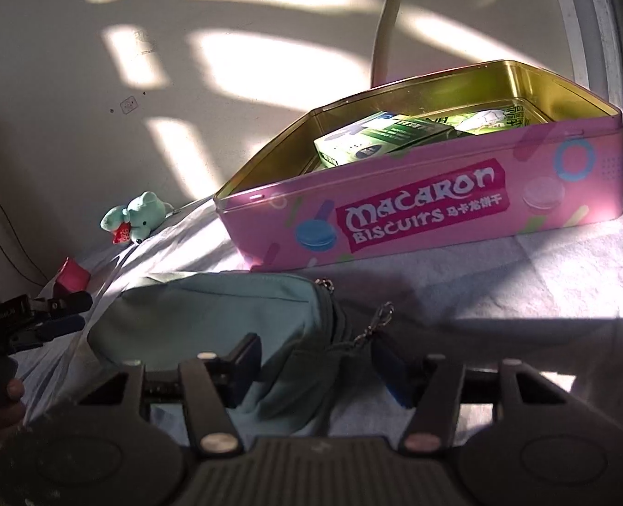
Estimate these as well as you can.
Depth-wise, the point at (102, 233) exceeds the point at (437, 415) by 0.597 meters.
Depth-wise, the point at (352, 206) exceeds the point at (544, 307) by 0.070 meters.
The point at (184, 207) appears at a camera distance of 0.584 meters.
